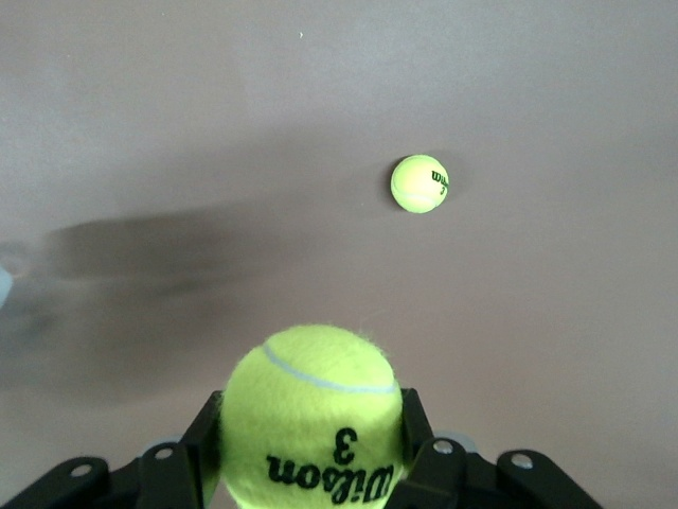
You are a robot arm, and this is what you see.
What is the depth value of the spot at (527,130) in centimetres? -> 50.6 cm
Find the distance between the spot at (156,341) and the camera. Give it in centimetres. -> 59.4 cm
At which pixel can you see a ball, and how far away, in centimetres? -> (314,415), 11.4 cm
